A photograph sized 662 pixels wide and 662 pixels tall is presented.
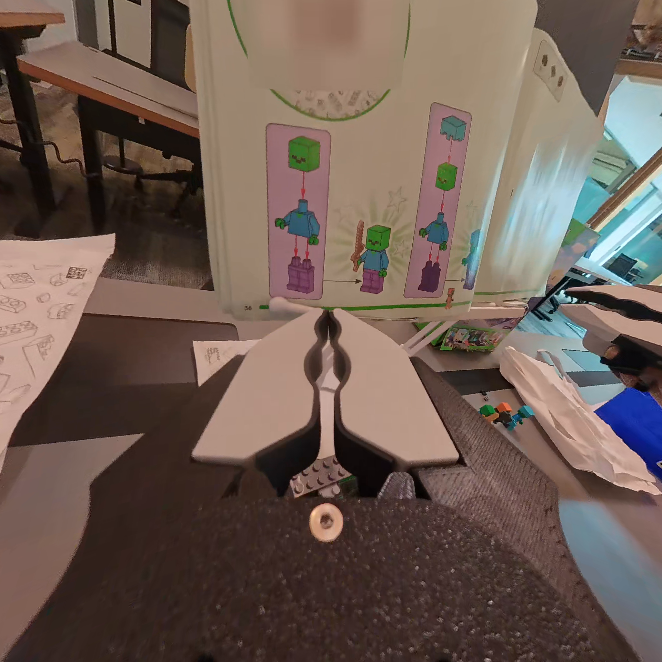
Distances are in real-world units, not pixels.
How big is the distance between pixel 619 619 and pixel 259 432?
44.5cm

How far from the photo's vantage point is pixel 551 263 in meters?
0.32

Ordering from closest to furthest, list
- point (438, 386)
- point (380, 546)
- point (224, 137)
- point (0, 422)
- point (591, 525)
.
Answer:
1. point (380, 546)
2. point (438, 386)
3. point (224, 137)
4. point (0, 422)
5. point (591, 525)

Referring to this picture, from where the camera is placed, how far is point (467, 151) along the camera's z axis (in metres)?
0.16

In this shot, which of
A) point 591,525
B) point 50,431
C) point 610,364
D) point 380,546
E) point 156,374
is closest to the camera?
point 380,546

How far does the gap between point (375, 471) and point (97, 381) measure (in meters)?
0.27

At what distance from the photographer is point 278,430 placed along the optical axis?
7.0 cm

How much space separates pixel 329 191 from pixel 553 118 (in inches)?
8.38

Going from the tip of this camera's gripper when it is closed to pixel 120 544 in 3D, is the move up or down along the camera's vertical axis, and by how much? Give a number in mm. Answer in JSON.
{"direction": "down", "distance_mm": 47}

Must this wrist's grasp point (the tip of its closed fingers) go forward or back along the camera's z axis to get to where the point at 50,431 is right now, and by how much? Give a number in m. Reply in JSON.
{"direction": "forward", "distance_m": 0.056}

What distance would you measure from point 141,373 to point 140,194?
2.14 m

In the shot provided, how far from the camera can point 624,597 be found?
0.959ft

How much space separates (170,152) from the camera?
1239mm

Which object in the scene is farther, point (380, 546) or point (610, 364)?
point (610, 364)

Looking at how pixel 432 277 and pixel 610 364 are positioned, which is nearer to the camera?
pixel 432 277

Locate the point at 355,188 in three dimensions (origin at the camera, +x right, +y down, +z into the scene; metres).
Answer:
(0.012, -0.071, 0.138)

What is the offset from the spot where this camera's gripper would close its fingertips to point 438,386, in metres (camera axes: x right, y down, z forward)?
(0.034, 0.026, -0.059)

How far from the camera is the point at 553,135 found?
222 millimetres

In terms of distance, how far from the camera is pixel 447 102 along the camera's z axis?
143 mm

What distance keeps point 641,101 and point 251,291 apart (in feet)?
22.90

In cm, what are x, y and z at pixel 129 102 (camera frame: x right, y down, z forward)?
(-70.4, -79.5, 96.8)

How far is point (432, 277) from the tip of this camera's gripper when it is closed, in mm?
78

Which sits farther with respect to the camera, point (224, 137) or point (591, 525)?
point (591, 525)

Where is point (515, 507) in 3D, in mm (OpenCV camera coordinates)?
(37, 35, 56)

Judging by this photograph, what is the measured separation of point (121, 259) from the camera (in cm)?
135.0

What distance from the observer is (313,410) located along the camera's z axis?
75 mm

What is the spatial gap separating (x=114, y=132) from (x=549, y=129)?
1.48 meters
